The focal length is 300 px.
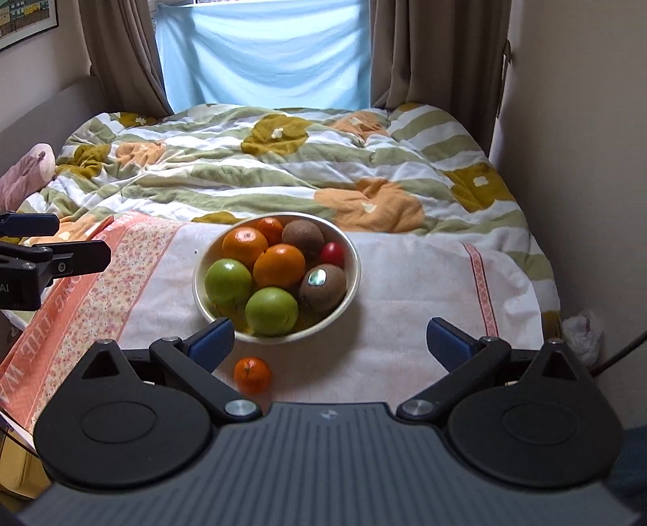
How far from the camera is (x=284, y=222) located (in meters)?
0.420

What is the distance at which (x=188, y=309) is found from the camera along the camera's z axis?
13.56 inches

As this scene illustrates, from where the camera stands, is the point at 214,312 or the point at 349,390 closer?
the point at 349,390

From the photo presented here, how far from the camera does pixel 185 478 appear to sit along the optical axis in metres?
0.035

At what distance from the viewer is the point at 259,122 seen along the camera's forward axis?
3.489 feet

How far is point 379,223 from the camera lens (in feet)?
2.358

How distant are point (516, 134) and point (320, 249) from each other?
1.134 m

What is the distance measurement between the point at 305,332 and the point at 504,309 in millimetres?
251

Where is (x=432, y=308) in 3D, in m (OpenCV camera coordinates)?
(0.126, 0.072, 0.345)

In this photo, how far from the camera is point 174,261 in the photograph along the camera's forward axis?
40.3 centimetres

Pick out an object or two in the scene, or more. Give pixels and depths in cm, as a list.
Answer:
- pink floral towel (81,291): 35.3 cm
- small tangerine (253,375): 25.9 cm
- cream bowl (353,259): 35.9 cm
- small red fruit (333,254): 36.5 cm
- striped quilt (283,162): 91.2 cm

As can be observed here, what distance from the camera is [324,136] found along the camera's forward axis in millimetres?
930

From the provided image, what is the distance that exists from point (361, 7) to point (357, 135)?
0.733 metres

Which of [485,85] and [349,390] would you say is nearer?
[349,390]

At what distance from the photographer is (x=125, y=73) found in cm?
114.7

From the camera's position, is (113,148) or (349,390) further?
(113,148)

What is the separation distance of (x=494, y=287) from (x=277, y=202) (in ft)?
1.862

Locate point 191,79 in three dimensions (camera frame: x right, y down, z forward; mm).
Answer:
(-764, -950, 1379)
